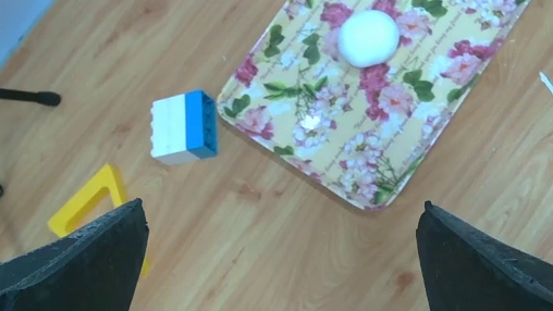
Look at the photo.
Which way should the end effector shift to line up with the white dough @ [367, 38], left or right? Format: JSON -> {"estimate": "right"}
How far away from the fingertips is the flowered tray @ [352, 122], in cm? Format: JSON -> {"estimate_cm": 31.4}
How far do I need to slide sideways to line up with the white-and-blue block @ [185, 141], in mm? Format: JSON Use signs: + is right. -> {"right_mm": -99}
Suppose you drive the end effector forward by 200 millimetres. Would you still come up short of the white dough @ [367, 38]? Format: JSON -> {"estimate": true}
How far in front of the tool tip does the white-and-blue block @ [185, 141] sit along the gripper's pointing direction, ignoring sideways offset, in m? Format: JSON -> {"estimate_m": 0.228}
